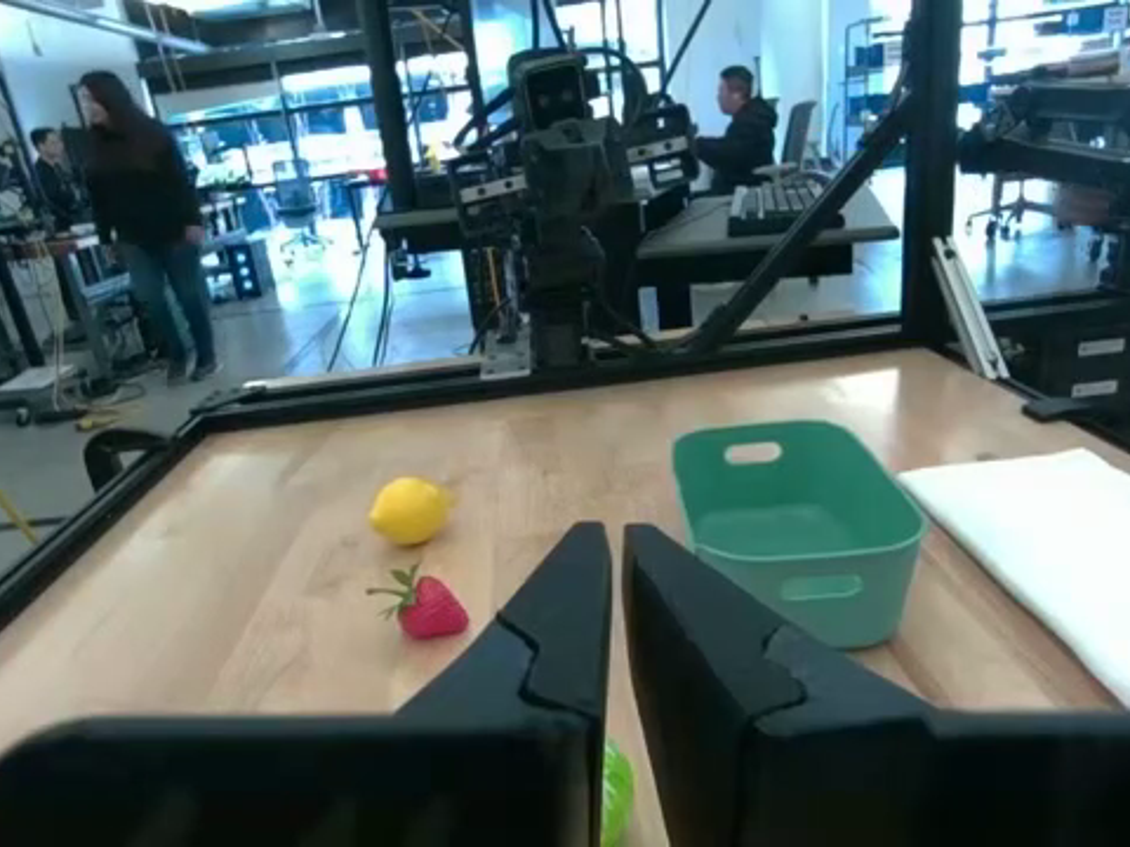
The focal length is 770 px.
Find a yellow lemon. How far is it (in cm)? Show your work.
Pixel: (410, 509)
Endpoints: (377, 495), (441, 526)
Size in the image = √((441 − 377)² + (526 − 495)²) = 71 px
Physical size ≈ 4.5 cm
Distance from the camera = focal length × physical size ÷ size in the image = 770 × 4.5 ÷ 71 = 48.8 cm
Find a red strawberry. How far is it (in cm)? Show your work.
Pixel: (431, 612)
Endpoints: (401, 621), (446, 586)
Size in the image = √((446 − 401)² + (621 − 586)²) = 57 px
Physical size ≈ 2.8 cm
Distance from the camera = focal length × physical size ÷ size in the image = 770 × 2.8 ÷ 57 = 37.8 cm
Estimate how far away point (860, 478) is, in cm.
40.3
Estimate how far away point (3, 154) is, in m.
3.563
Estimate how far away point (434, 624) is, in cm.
39.1
